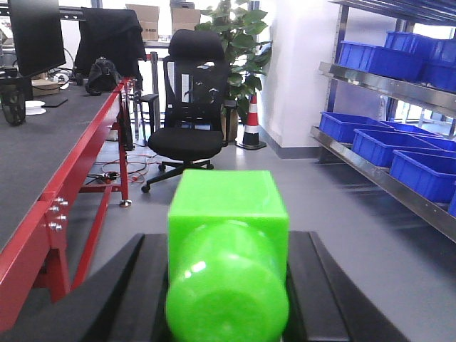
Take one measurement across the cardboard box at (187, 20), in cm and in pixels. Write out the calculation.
Actual size ≈ 23.6 cm
Edge pixels: (172, 21), (200, 20)
Size in the image = √((200 - 172)² + (21 - 20)²) = 28 px
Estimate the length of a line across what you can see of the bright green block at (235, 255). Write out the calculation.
Actual size ≈ 2.9 cm
Edge pixels: (168, 255), (286, 256)
Size in the image = √((286 - 168)² + (256 - 255)²) = 118 px
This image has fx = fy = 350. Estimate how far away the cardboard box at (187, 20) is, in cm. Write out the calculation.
Depth = focal length · actual size / size in the image = 350 · 23.6 / 28 = 295.0 cm
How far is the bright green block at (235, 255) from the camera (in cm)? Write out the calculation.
Depth = focal length · actual size / size in the image = 350 · 2.9 / 118 = 8.6 cm
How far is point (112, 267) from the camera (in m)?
0.092
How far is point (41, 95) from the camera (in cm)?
173.4
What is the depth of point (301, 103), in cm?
282.9
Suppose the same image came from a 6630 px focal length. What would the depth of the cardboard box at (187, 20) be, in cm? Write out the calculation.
Depth = focal length · actual size / size in the image = 6630 · 23.6 / 28 = 5588.1 cm
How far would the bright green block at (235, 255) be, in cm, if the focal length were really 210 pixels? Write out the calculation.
Depth = focal length · actual size / size in the image = 210 · 2.9 / 118 = 5.2 cm
